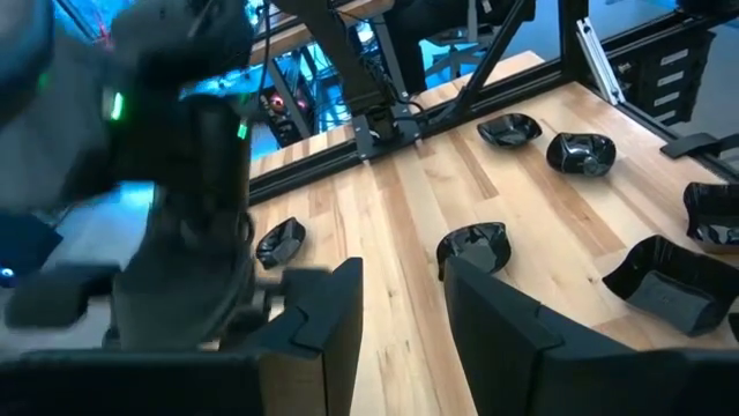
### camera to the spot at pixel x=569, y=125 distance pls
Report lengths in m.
0.602

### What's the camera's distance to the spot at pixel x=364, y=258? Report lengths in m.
0.553

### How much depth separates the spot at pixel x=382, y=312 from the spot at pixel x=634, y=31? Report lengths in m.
0.214

